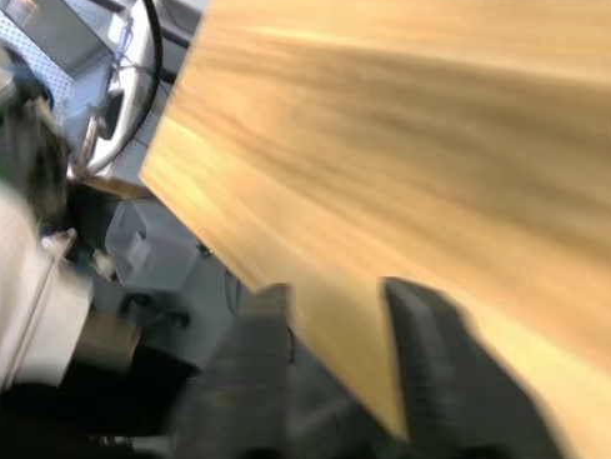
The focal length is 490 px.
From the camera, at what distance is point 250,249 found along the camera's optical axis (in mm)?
466

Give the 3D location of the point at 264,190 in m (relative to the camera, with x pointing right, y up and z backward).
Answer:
(-0.039, 0.036, -0.468)

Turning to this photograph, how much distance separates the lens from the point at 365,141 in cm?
38.6

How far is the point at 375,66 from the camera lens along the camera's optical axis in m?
0.398

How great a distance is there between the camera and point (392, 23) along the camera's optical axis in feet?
1.299

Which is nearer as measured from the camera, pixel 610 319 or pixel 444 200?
pixel 610 319

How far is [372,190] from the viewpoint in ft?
1.212

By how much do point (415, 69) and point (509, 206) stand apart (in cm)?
13.5

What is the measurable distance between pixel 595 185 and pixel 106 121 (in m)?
0.934

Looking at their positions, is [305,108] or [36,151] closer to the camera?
[36,151]

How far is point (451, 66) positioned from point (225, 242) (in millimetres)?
275

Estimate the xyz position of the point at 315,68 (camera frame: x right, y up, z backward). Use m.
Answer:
(0.010, 0.149, -0.455)

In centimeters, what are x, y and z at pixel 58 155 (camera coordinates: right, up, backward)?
(-10.8, 3.2, -21.1)

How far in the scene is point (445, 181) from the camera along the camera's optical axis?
327 mm

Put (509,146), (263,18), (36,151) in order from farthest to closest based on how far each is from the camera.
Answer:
(263,18) > (509,146) > (36,151)

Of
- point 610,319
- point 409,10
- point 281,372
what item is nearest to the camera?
point 281,372

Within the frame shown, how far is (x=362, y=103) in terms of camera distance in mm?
398

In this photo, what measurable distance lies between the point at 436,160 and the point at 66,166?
0.757ft

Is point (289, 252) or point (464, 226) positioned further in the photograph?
point (289, 252)

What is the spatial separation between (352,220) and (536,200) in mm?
136

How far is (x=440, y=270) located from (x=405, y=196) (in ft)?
0.200

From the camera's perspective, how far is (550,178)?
28.1cm

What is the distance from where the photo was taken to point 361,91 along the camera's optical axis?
1.320 feet
